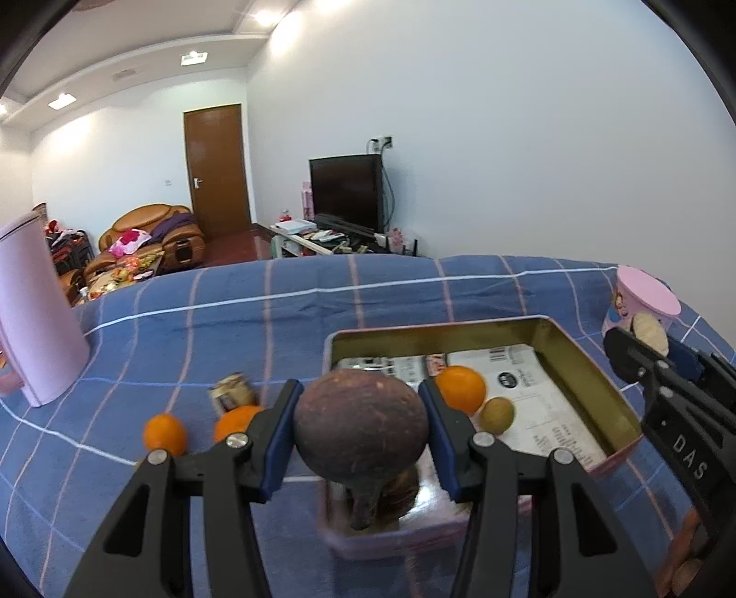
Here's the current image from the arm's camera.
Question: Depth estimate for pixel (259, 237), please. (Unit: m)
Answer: 3.655 metres

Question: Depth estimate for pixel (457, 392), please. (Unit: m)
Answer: 0.181 metres

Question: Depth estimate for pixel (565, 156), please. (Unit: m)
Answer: 0.683 metres

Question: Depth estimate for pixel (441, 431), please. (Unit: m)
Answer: 0.083 metres

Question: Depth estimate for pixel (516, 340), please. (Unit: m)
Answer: 0.236 metres

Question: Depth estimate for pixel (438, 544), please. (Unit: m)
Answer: 0.100 metres

